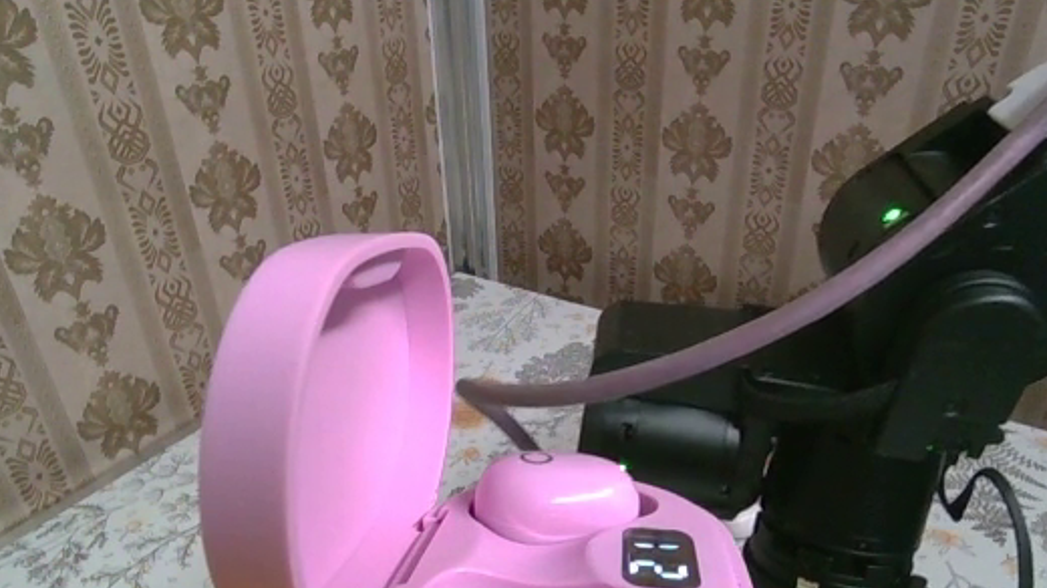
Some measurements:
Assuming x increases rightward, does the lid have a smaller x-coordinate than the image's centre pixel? yes
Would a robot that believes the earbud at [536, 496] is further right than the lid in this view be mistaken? no
